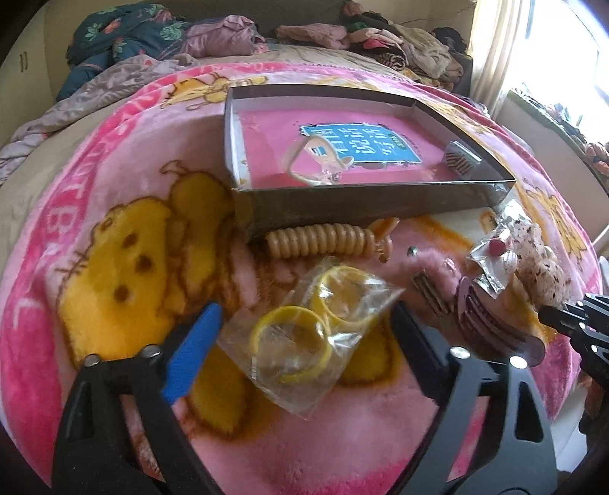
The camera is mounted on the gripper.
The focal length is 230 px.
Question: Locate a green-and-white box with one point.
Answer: I can't tell, because I don't see any green-and-white box.

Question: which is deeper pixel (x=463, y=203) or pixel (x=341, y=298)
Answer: pixel (x=463, y=203)

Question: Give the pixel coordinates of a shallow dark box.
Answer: (x=361, y=213)

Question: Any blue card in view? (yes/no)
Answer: yes

